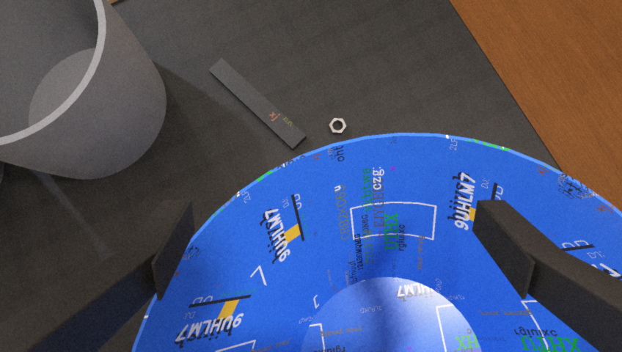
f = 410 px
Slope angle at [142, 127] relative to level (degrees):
85°
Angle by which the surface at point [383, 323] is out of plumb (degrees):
90°
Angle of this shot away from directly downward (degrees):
14°
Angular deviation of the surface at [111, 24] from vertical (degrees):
0°
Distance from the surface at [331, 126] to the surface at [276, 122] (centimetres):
3.6 cm
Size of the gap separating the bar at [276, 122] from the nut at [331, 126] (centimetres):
1.6 cm
